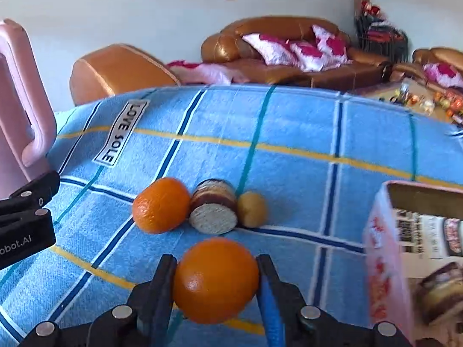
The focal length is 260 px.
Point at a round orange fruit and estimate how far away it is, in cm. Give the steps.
Pixel: (216, 276)
Edge pixels: (184, 254), (244, 307)
Span in pixels = sqrt((244 - 184)^2 + (307 - 254)^2) = 80 px
True span: about 3.3 cm
Depth = focal length * true span / span in pixels = 260 * 3.3 / 80 = 10.7 cm
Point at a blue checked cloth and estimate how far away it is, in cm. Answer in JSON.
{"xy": [318, 153], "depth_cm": 22.2}
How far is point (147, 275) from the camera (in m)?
0.17
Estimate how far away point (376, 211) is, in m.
0.15
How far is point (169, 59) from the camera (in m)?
2.11
